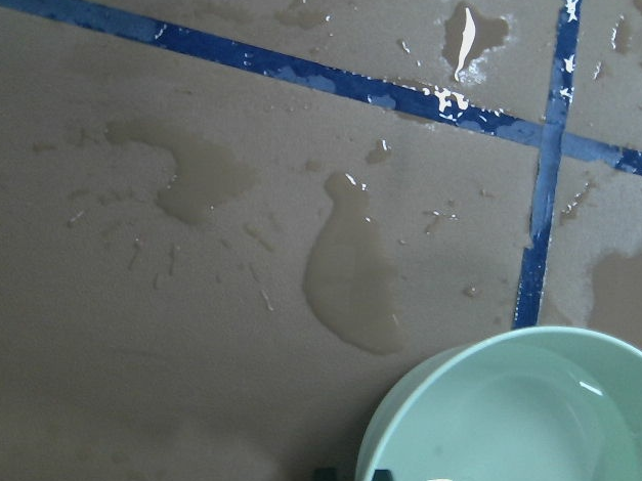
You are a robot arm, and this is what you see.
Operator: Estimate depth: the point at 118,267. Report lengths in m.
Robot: Roughly 0.164 m
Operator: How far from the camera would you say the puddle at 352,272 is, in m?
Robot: Roughly 0.177 m
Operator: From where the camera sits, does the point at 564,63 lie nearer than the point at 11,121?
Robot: No
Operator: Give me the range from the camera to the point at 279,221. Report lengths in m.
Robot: Roughly 0.174 m
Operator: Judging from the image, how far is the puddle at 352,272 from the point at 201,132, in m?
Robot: Roughly 0.075 m
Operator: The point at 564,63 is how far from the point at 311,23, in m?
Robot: Roughly 0.107 m
